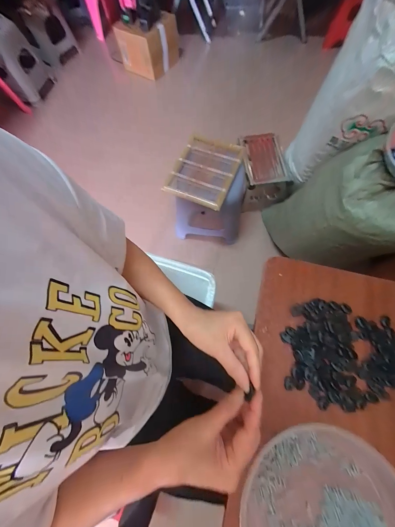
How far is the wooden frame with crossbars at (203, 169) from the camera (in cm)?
79.2
